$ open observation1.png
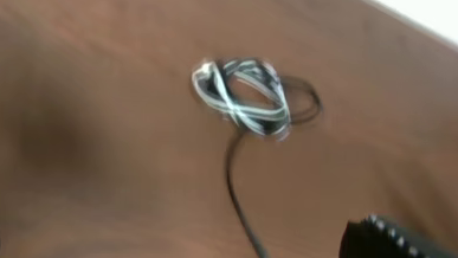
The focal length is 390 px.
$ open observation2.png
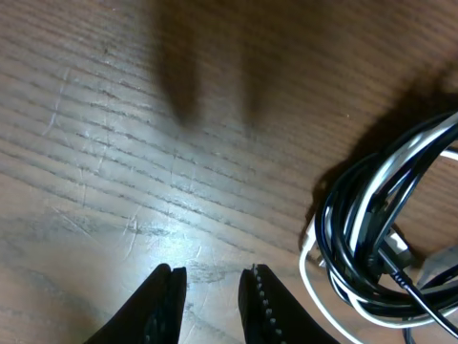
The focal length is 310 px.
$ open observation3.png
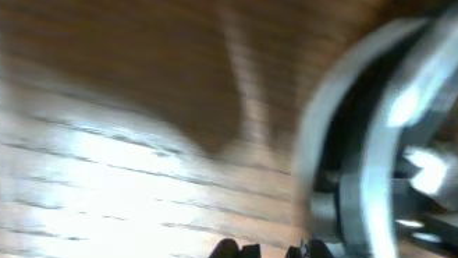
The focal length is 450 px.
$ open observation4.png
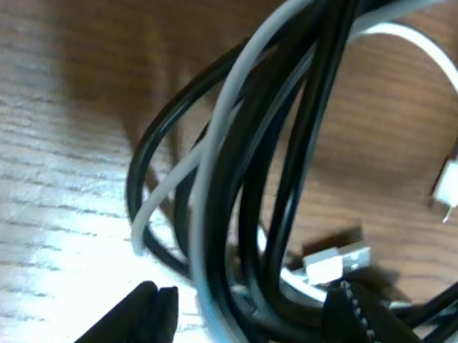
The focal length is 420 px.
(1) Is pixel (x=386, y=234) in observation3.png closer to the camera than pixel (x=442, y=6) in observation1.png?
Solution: Yes
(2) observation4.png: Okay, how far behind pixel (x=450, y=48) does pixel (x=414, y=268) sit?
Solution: Roughly 1.2 in
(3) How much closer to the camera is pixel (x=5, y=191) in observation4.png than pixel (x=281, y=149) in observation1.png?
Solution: 13.2 in
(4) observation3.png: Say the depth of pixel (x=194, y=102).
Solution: Roughly 4.1 in
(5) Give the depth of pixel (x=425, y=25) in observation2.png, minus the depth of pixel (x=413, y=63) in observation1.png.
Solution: -24.7 in
